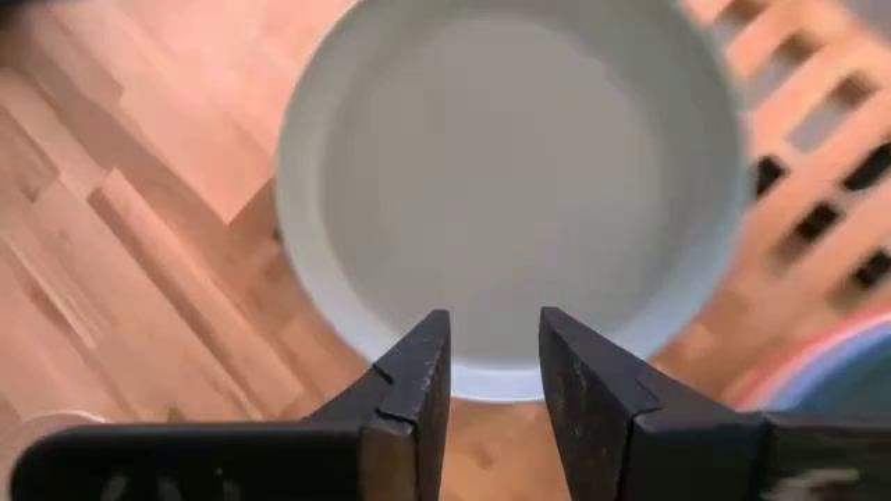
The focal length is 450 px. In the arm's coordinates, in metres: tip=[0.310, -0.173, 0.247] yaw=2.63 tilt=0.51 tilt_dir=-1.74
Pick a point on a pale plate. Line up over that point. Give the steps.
Pale plate: pixel (511, 173)
Where the gripper would land: (516, 318)
Error right in the image ≈ -0.002 m
Error up in the image ≈ 0.062 m
Image right, in the arm's axes = (cos(yaw), sin(yaw)) = (cos(2.63), sin(2.63)) = (-0.872, 0.490)
Image up, in the arm's axes = (-sin(yaw), cos(yaw)) = (-0.490, -0.872)
Move = error right × image right + error up × image up = -0.002 × (-0.872, 0.490) + 0.062 × (-0.490, -0.872) = (-0.029, -0.055) m
New position = tip + move = (0.310, -0.173) + (-0.029, -0.055) = (0.281, -0.228) m
Distance to move = √((-0.029)² + (-0.055)²) = 0.062 m
Lined up to begin with (within 0.02 m)? 0.062 ≥ 0.02, so no
